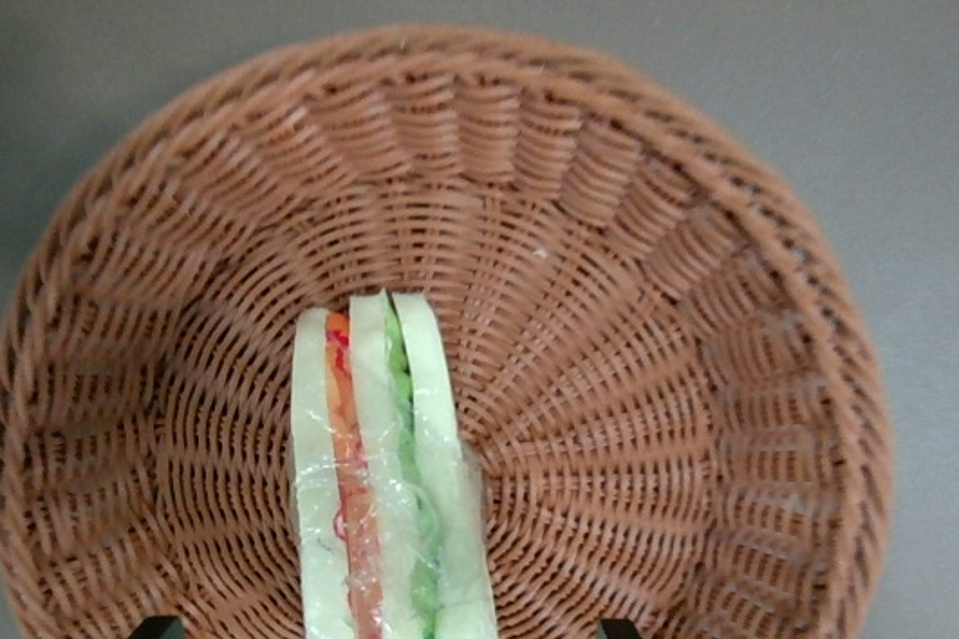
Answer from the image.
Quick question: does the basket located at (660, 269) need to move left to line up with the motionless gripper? yep
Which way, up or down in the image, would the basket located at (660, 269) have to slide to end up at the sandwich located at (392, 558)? down
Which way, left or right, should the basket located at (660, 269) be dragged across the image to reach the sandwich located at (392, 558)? left
